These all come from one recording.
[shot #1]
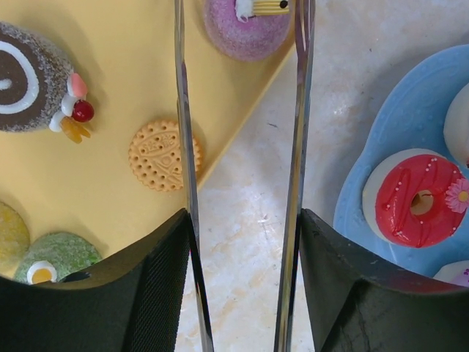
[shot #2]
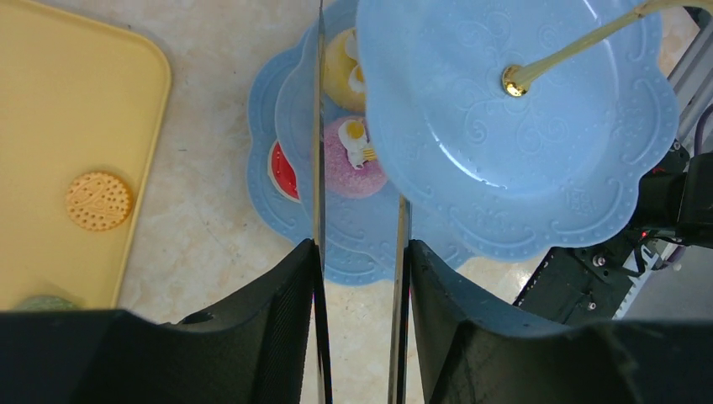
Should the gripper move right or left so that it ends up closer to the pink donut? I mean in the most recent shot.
left

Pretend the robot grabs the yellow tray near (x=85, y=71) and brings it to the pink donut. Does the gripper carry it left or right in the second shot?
right

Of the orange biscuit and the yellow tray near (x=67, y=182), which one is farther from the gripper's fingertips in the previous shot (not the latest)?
yellow tray

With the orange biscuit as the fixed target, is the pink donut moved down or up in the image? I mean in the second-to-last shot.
down

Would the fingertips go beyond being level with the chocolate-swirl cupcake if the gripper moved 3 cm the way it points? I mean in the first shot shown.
nope

